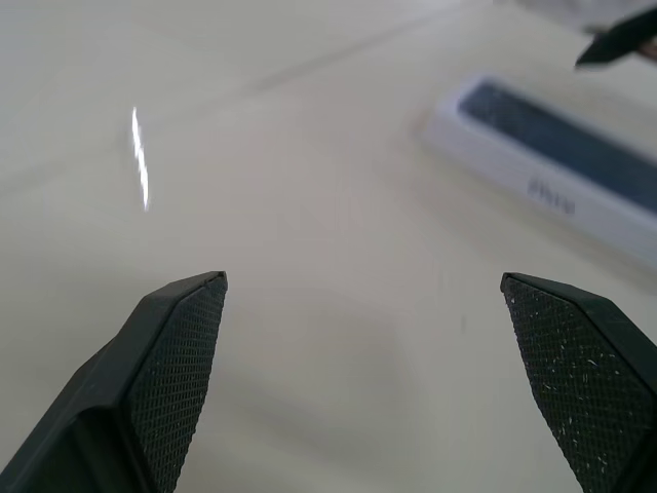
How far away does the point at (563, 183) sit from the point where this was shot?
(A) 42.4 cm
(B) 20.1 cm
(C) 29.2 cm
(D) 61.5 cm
B
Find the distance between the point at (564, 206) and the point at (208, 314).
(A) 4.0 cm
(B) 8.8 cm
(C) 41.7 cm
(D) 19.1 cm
D
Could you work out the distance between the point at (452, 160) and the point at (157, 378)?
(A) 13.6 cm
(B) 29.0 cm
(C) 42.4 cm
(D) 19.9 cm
D
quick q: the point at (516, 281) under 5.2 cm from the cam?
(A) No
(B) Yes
A
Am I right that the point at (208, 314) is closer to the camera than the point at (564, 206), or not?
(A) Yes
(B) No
A
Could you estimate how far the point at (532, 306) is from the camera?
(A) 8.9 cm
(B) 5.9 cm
A
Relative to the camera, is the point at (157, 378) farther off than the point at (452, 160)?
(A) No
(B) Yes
A
